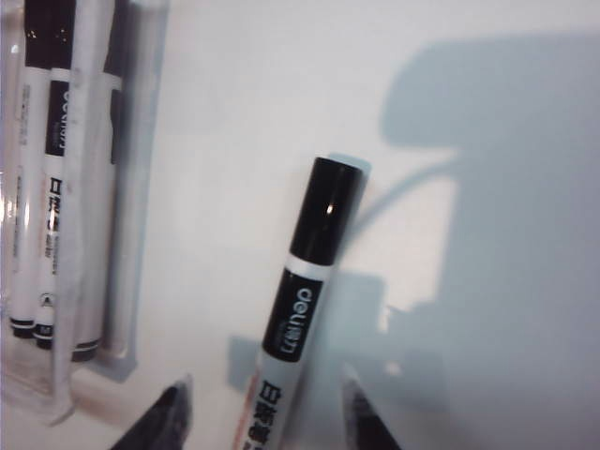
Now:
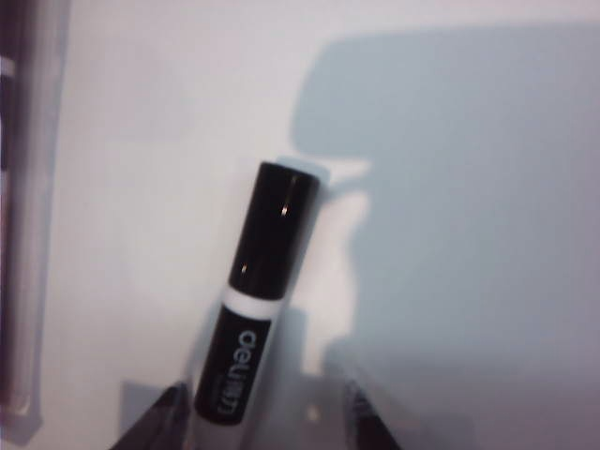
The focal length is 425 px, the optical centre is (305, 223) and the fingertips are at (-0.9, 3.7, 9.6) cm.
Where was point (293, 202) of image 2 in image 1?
[340, 190]
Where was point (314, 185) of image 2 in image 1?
[357, 176]
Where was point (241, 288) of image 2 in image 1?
[299, 255]
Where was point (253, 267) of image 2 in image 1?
[309, 239]
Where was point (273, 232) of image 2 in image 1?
[324, 213]
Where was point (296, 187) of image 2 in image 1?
[343, 177]
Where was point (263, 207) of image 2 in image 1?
[316, 192]
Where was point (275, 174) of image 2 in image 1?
[325, 167]
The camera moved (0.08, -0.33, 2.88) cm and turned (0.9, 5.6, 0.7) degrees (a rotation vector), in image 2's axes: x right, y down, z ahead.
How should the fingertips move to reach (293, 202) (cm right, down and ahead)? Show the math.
In image 1: (340, 190)
Lens distortion: small
Without the rotation = (340, 190) rotated by (-0.9, -5.6, -0.7) degrees = (298, 197)
Shift in x = 298 - 293 = 5 px, too small to triangulate
Estimated depth: about 9.7 cm
Right of the camera = (x - centre x) * depth / focal length = (293 - 305) * 9.7 / 425 = -0.3 cm
Down from the camera = (y - centre y) * depth / focal length = (202 - 223) * 9.7 / 425 = -0.5 cm
From the fingertips = (right, down, depth) - fingertips = (-0.3, -0.5, 9.7) - (-0.9, 3.7, 9.6) = (0.6, -4.2, 0.1) cm
Is that point where the fingertips would close? no
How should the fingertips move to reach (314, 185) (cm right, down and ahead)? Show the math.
In image 1: (357, 176)
Lens distortion: small
Without the rotation = (357, 176) rotated by (-0.9, -5.6, -0.7) degrees = (315, 183)
Shift in y = 183 - 185 = -2 px, too small to triangulate
Estimated depth: about 9.9 cm
Right of the camera = (x - centre x) * depth / focal length = (314 - 305) * 9.9 / 425 = 0.2 cm
Down from the camera = (y - centre y) * depth / focal length = (185 - 223) * 9.9 / 425 = -0.9 cm
From the fingertips = (right, down, depth) - fingertips = (0.2, -0.9, 9.9) - (-0.9, 3.7, 9.6) = (1.1, -4.6, 0.3) cm
Is that point where the fingertips would close? no
